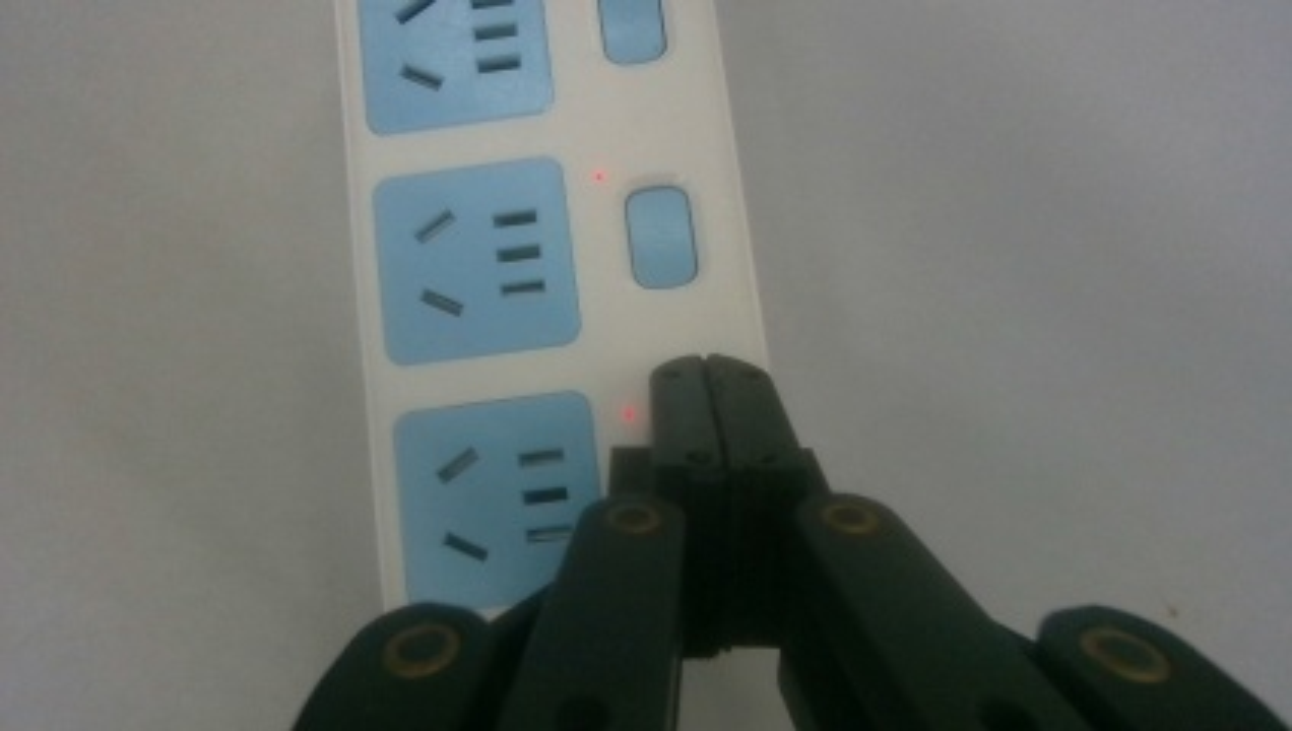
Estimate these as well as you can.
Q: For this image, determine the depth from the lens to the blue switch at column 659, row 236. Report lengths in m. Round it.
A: Around 0.12 m.
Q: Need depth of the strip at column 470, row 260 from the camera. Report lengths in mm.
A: Around 116 mm.
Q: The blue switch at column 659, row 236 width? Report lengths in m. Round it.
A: Around 0.01 m.
